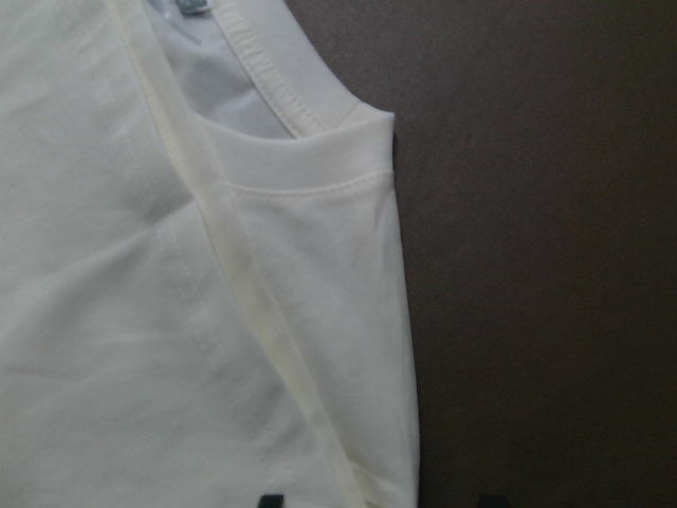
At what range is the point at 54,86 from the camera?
19.3cm

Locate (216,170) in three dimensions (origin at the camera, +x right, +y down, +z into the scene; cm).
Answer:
(-4.6, -3.0, 18.1)

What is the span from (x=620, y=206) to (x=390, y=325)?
0.089 m

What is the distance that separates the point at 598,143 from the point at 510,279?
2.30 inches

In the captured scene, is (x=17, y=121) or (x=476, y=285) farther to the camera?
(x=17, y=121)

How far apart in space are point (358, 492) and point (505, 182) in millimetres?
115

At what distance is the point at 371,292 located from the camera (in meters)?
0.168

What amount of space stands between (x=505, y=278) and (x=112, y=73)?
0.168 metres

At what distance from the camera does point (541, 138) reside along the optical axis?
6.85 inches

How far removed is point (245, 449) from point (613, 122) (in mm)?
170

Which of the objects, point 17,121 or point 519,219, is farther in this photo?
point 17,121

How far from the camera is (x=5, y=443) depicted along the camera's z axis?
0.169m

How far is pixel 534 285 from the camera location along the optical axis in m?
0.165

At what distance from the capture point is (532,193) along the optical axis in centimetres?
17.1

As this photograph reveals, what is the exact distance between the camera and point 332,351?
0.165m

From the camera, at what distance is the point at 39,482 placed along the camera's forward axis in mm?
165

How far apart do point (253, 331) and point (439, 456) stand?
74 millimetres

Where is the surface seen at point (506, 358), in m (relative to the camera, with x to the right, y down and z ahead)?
(0.055, 0.035, 0.161)

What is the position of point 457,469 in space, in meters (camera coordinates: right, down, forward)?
(0.038, 0.069, 0.156)

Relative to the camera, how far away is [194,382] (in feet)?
0.548
